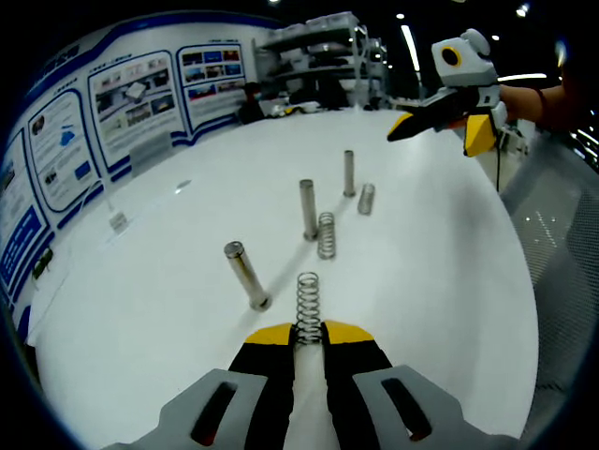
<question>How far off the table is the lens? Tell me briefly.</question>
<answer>The camera is at 12.7 centimetres.</answer>
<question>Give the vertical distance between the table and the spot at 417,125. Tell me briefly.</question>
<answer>Its height is 9.4 centimetres.</answer>
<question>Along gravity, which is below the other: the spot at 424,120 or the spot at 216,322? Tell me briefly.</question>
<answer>The spot at 216,322 is lower.</answer>
